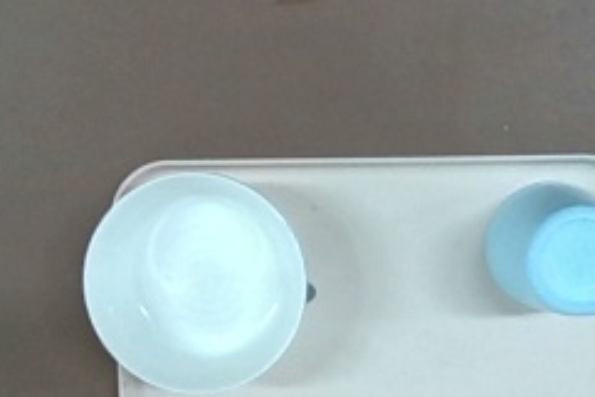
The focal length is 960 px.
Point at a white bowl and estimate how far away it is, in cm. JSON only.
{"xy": [196, 274], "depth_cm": 55.1}
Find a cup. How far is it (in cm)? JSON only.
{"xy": [556, 250], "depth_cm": 47.7}
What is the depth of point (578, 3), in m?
0.544
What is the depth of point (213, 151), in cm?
55.8
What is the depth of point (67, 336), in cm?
57.4
